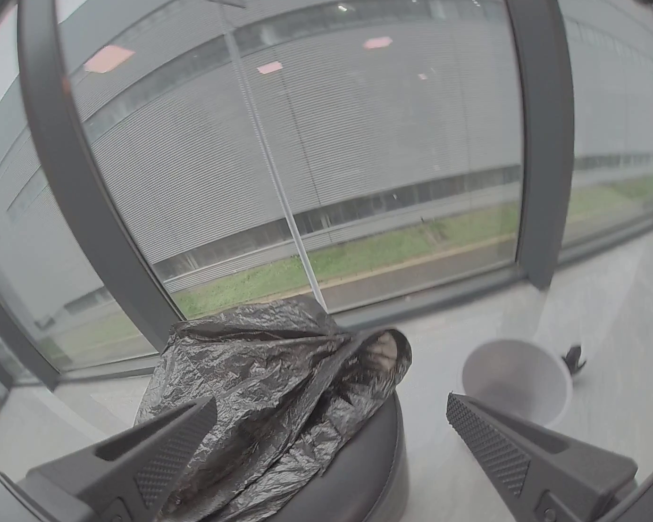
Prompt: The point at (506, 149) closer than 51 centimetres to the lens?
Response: no

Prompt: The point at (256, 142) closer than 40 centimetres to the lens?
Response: no

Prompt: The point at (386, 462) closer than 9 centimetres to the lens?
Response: no

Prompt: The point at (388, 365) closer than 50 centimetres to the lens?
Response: yes

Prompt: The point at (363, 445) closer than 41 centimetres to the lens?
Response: yes

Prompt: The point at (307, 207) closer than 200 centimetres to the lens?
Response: yes

